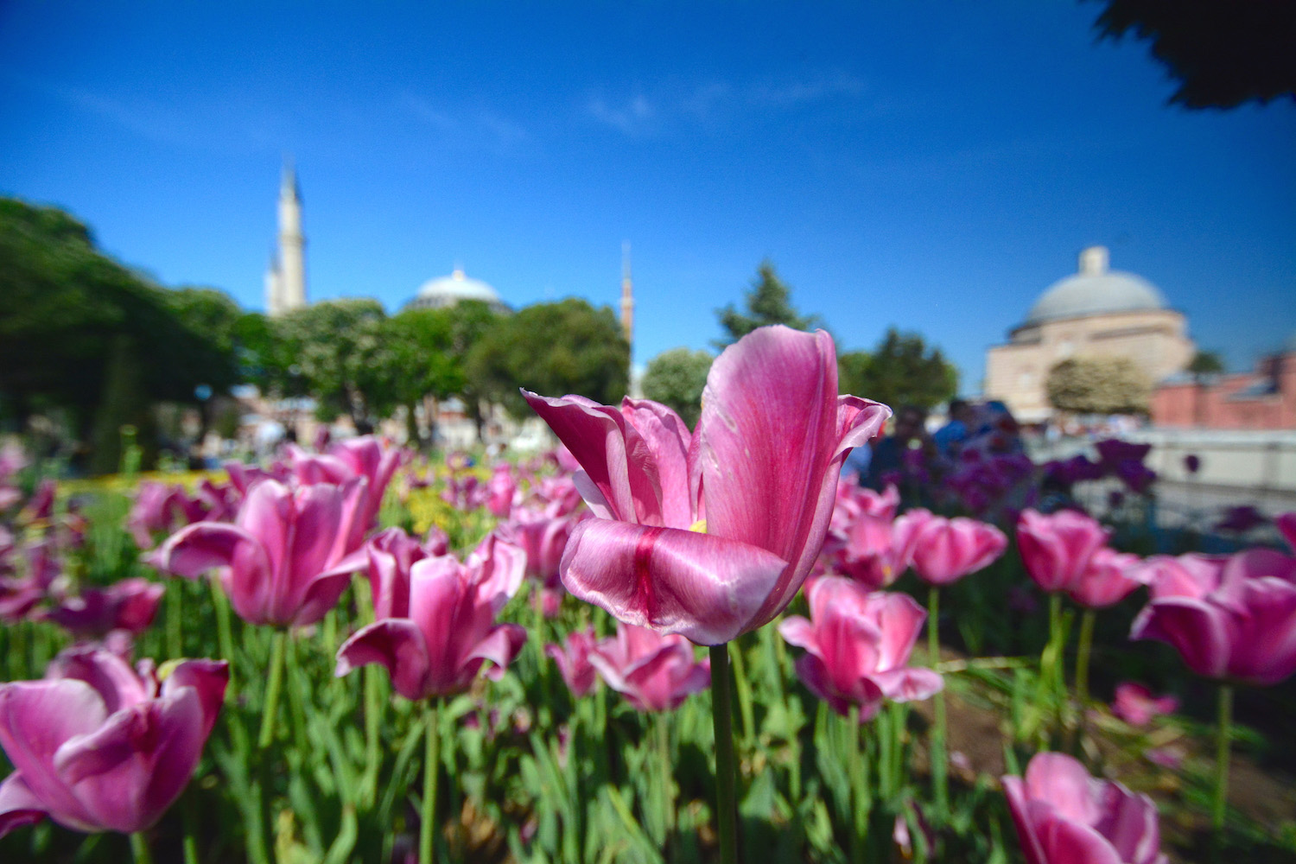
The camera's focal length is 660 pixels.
**Question:** How much is the distance from the open tulip flower near column 710, row 487 to the tulip petal near column 777, row 448? Answer in cm. A rough figure will do. Digits only.
**Answer:** 2

**Question:** how long is the thing, the tulip petal near column 777, row 448
Answer in cm. A rough figure will do. Digits only.
**Answer:** 7

**Question:** the tulip petal near column 777, row 448, width
Answer in cm. A rough figure will do. Digits only.
**Answer:** 4

**Question:** Teleop here, how wide is the open tulip flower near column 710, row 487 so I can set the jaws? Answer in cm. A rough figure will do. Digits only.
**Answer:** 8

**Question:** How far off is the tulip petal near column 777, row 448 from whoever took this picture? Answer in cm. A rough figure will do. Digits only.
**Answer:** 16

